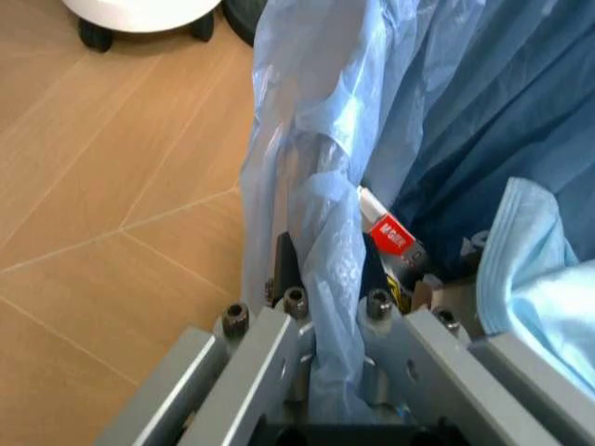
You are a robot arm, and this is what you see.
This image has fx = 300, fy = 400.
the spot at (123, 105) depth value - 62 centimetres
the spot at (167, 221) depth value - 52 centimetres
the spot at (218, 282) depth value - 49 centimetres
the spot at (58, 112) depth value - 59 centimetres
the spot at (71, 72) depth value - 64 centimetres
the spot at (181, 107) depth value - 63 centimetres
